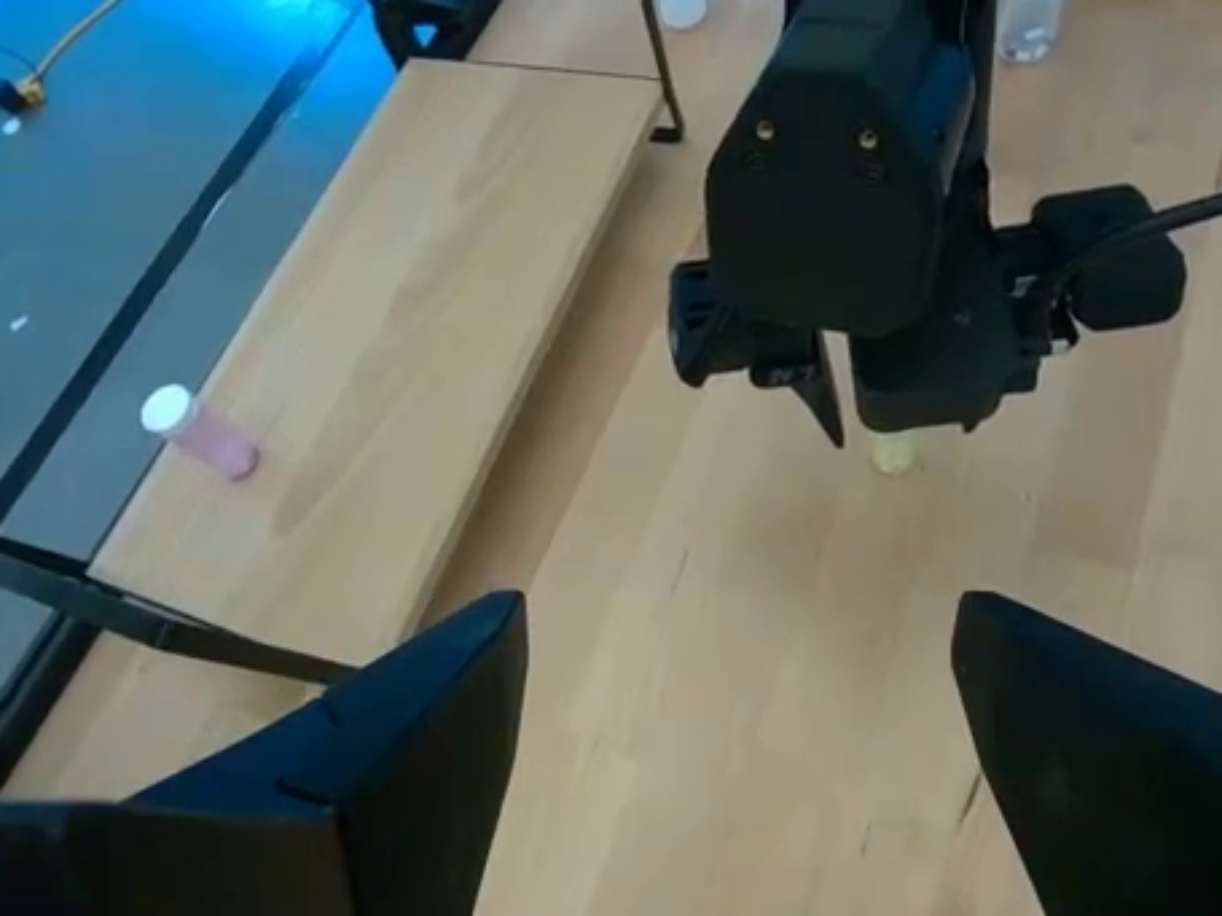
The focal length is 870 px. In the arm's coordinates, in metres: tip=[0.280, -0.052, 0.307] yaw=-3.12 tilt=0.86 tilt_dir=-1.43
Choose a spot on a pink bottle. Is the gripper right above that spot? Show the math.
Pink bottle: at (200, 431)
Going straight down, the gripper lands at: (781, 877)
Gap right in the image ≈ -0.283 m
Gap up in the image ≈ 0.209 m
Image right, in the arm's axes = (cos(yaw), sin(yaw)) = (cos(-3.12), sin(-3.12)) = (-1.000, -0.022)
Image up, in the arm's axes = (-sin(yaw), cos(yaw)) = (0.022, -1.000)
Move = gap right * image right + gap up * image up = -0.283 * (-1.000, -0.022) + 0.209 * (0.022, -1.000) = (0.288, -0.203) m
Goal = tip + move = (0.280, -0.052) + (0.288, -0.203) = (0.568, -0.255) m
Distance to move = sqrt(0.288^2 + (-0.203)^2) = 0.352 m
Lined up (within 0.02 m)? 0.352 >= 0.02, so no
